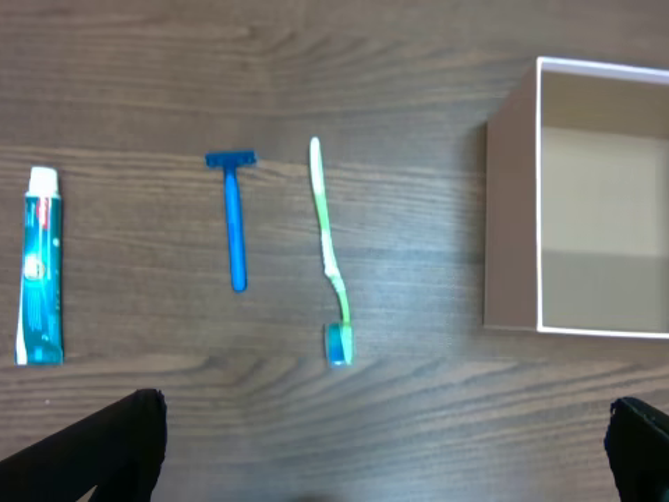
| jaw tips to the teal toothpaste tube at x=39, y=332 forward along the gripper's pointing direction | 0.200m. |
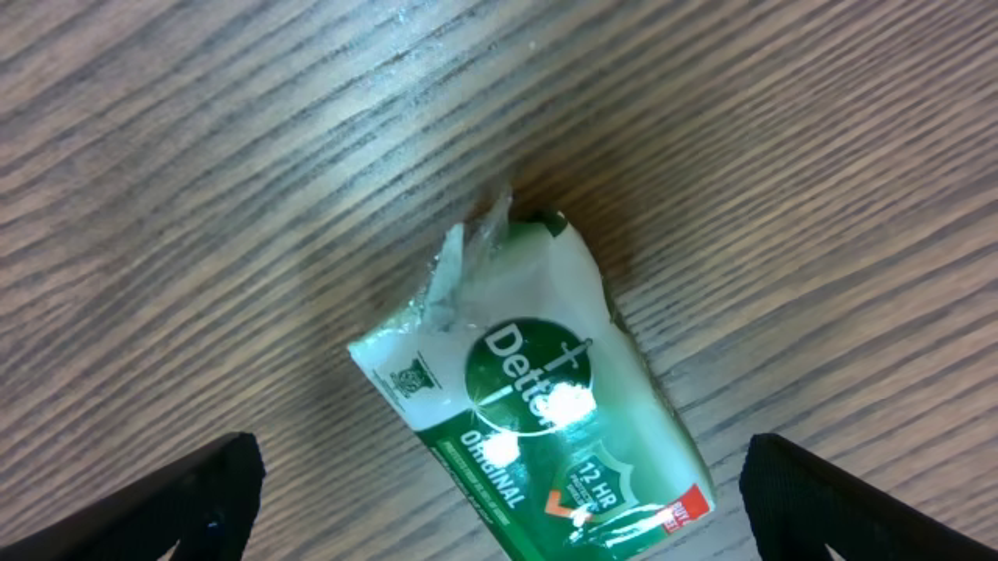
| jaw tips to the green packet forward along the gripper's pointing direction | 0.019m. |
